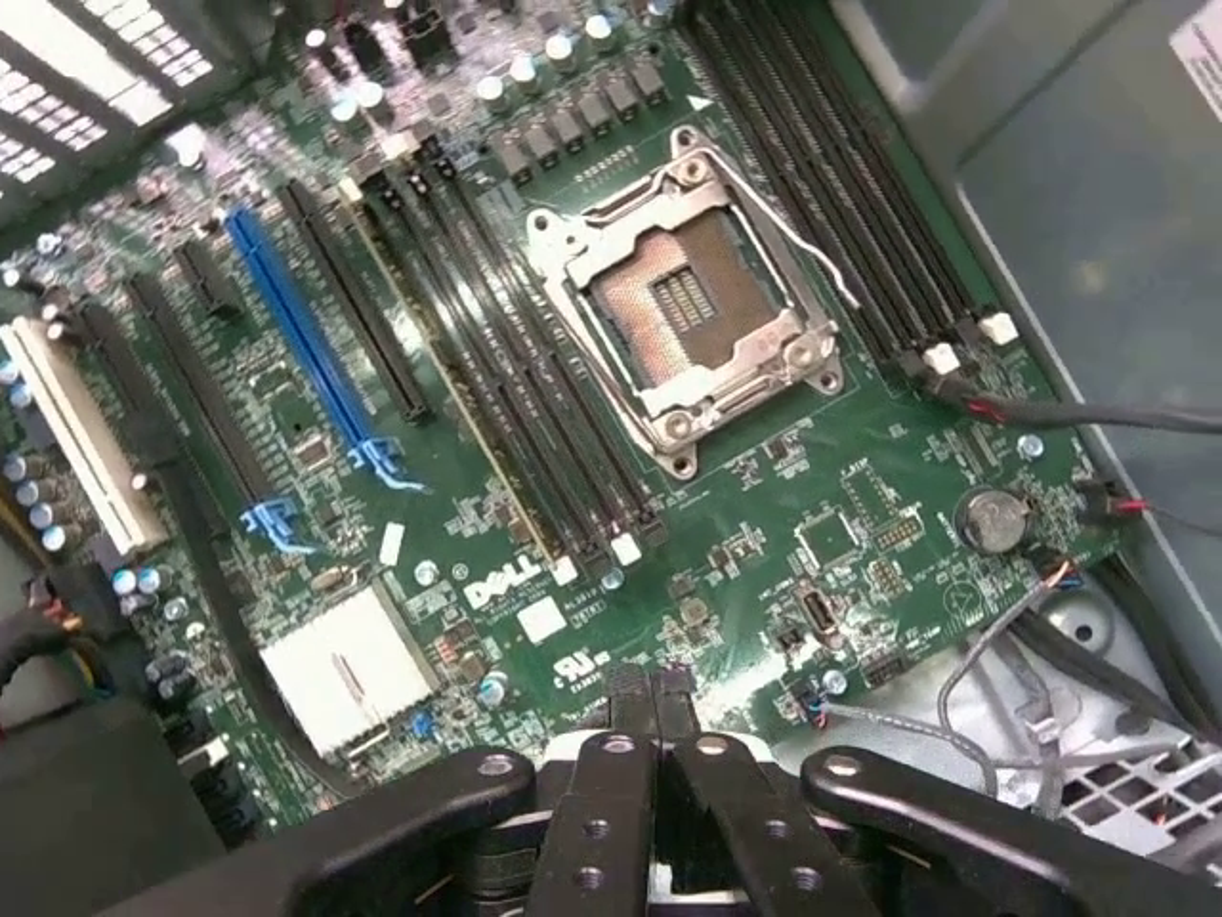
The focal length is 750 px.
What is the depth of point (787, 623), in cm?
24.9
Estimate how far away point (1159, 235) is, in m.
0.178
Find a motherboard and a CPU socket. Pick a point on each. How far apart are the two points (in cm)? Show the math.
Motherboard: pixel (461, 381), depth: about 24.5 cm
CPU socket: pixel (684, 300), depth: about 25.0 cm
Offset in the image plane: about 7.8 cm
Depth offset = 25.0 - 24.5 = 0.5 cm
Total distance = sqrt(offset in the image plane^2 + depth offset^2) = sqrt(7.8^2 + 0.5^2) = 7.8 cm
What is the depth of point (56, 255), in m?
0.259
